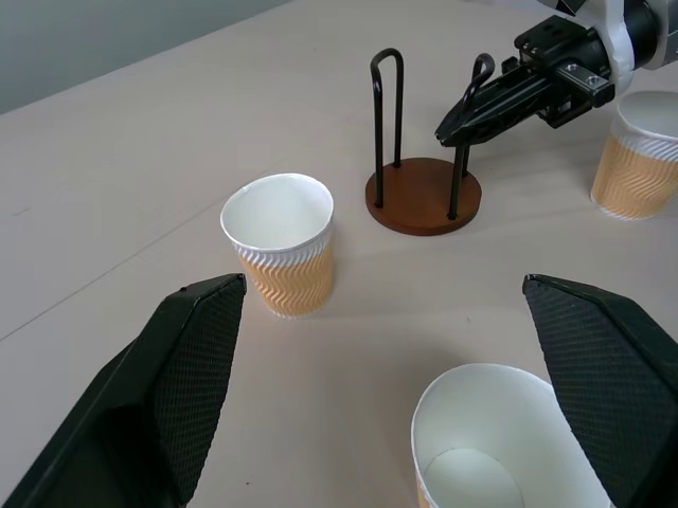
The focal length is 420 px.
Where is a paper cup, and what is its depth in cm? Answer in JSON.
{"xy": [277, 221], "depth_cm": 29.7}
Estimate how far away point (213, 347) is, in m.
0.082
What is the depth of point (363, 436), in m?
0.255
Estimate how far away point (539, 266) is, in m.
0.329
